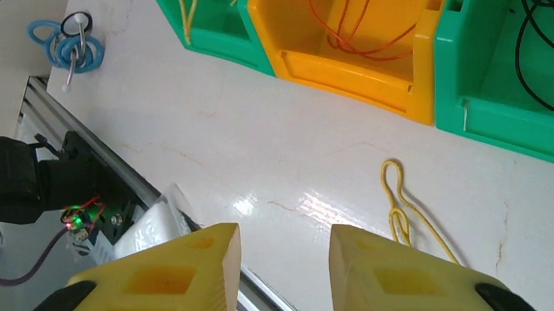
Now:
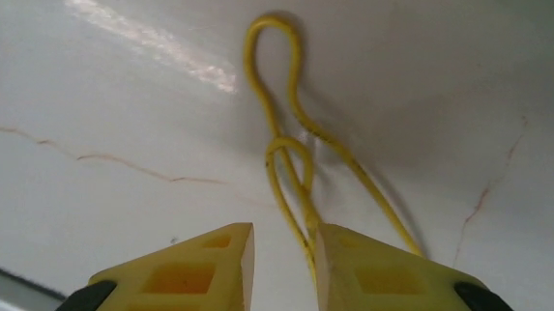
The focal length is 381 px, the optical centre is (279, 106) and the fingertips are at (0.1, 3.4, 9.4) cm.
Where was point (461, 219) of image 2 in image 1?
[493, 262]
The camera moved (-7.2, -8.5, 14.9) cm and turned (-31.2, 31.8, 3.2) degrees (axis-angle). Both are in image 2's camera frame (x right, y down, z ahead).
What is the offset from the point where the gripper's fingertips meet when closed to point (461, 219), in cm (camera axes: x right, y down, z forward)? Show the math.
Same point in image 1: (493, 262)
Lens distortion: small
Corrected for the turn = (493, 262) rotated by (31.2, -31.8, -3.2) degrees = (255, 31)
Parallax in x = 255 - 461 = -206 px
Pixels from centre = 255 - 279 = -24 px
Depth = (focal length * move right - pixels from centre * move ahead) / parallax = (381 * (-7.2) - (-24) * 14.9) / (-206) = (-2743.2 - (-357.6)) / (-206) = -2385.6 / (-206) = 11.6 cm
Right of the camera = (x - centre x) * depth / focal length = (461 - 279) * 11.6 / 381 = 5.5 cm
Down from the camera = (y - centre y) * depth / focal length = (219 - 106) * 11.6 / 381 = 3.4 cm
From the fingertips = (right, down, depth) - fingertips = (5.5, 3.4, 11.6) - (0.1, 3.4, 9.4) = (5.4, 0.0, 2.2) cm
Is that point where the fingertips would close? no
